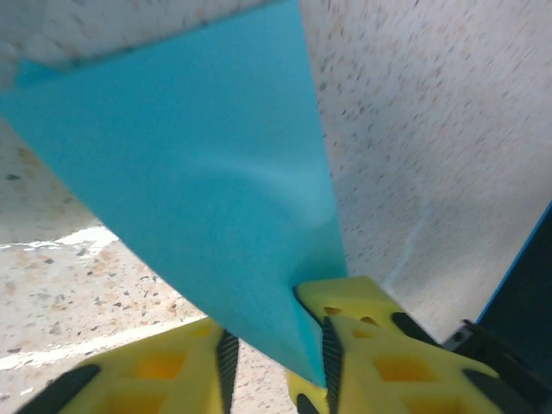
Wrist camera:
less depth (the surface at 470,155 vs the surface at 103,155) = the surface at 103,155
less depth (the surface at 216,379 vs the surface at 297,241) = the surface at 216,379
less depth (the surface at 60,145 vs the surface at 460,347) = the surface at 60,145
